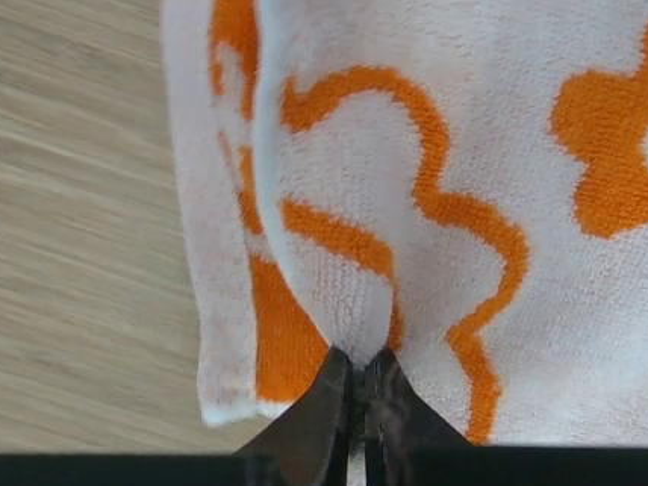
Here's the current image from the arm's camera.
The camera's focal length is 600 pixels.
L/R offset from the gripper to the towel located at (526,152) ... 3.6 cm to the right
the towel located at (526,152) forward offset from fingertips along the gripper's pointing direction ... 2.4 cm
